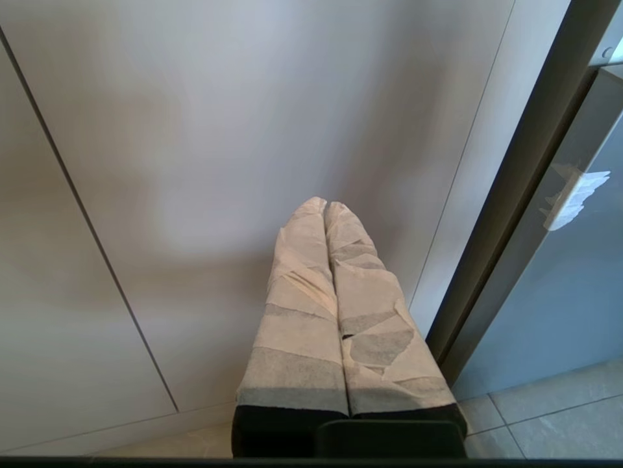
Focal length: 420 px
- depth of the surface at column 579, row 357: 100 centimeters
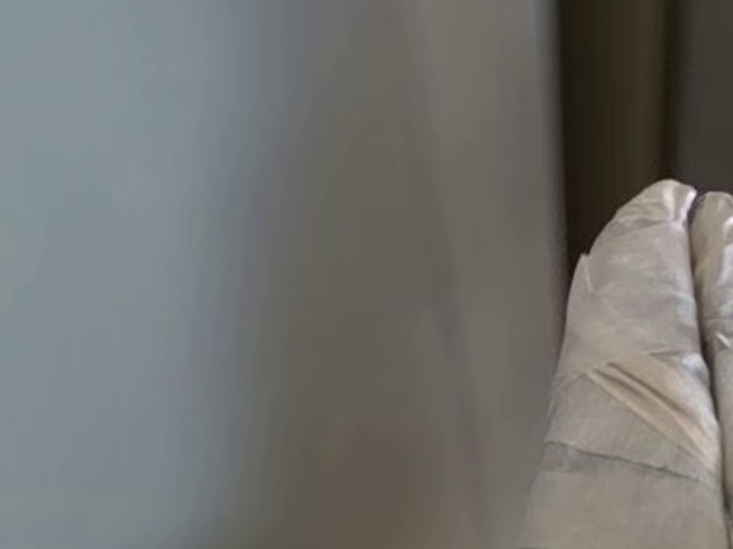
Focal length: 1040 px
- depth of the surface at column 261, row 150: 36 centimeters
